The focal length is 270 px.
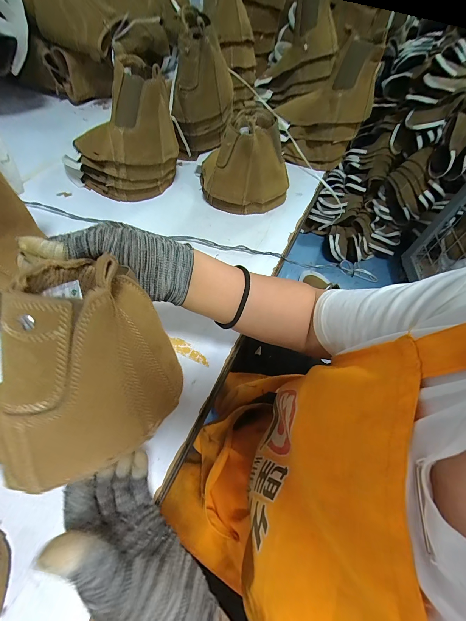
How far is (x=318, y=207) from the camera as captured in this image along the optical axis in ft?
5.424

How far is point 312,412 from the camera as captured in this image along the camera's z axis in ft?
0.868

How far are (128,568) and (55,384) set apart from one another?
130mm

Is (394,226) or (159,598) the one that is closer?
(159,598)

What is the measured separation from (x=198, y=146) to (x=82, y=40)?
1.396ft

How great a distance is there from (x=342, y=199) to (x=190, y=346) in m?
1.622

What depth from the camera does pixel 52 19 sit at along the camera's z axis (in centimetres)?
66.0

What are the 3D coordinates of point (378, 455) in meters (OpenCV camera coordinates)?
(0.101, 0.101, 0.185)

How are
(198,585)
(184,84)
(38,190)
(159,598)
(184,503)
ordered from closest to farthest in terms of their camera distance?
(159,598) < (198,585) < (184,503) < (184,84) < (38,190)

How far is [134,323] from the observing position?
0.215 m

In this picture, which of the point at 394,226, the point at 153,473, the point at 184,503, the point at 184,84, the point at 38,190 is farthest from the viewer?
the point at 394,226

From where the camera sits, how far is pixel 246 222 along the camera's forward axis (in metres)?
0.549

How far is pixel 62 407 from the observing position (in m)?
0.171

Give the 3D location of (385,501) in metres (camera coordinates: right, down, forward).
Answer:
(0.095, 0.120, 0.167)

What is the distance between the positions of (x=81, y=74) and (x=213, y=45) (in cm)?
48.7

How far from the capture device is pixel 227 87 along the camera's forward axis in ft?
1.921

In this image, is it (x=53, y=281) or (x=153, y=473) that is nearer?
(x=53, y=281)

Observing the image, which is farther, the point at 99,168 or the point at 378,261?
the point at 378,261

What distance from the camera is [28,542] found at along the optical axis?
0.268m

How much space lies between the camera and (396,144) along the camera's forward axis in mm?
1478

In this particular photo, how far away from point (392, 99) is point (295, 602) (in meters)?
2.079

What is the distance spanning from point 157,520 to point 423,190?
1.812 m

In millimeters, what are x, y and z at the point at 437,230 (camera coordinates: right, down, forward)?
(987, -387, 1287)
